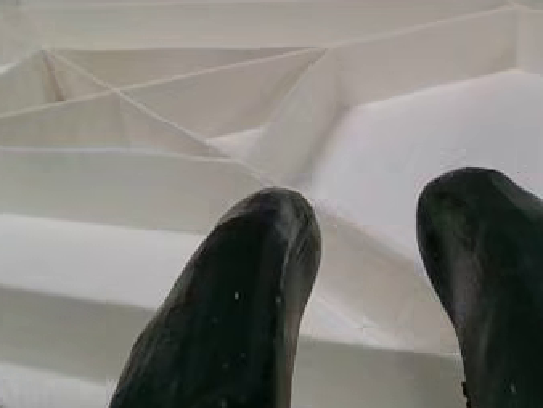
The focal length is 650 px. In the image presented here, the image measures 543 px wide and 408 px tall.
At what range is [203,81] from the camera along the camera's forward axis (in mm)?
281

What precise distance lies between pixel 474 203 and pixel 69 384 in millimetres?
121

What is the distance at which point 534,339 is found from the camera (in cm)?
6.3

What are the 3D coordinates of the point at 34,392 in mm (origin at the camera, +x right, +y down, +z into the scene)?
(-58, 46, 167)

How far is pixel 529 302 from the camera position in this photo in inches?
2.56

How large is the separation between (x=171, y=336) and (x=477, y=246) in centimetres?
3.7

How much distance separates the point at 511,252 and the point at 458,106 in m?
0.195

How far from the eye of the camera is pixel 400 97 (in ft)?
0.889

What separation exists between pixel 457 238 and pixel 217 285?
0.033m

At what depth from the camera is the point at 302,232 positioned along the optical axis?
9.3 cm

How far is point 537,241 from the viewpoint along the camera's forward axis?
0.072 metres

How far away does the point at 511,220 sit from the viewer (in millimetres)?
77

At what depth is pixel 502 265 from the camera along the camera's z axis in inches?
2.80

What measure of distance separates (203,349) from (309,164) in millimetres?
176

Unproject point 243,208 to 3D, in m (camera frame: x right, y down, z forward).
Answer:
(-0.004, 0.000, 0.094)

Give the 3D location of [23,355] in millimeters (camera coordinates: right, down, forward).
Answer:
(-64, 39, 177)

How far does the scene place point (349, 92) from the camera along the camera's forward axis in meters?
0.274
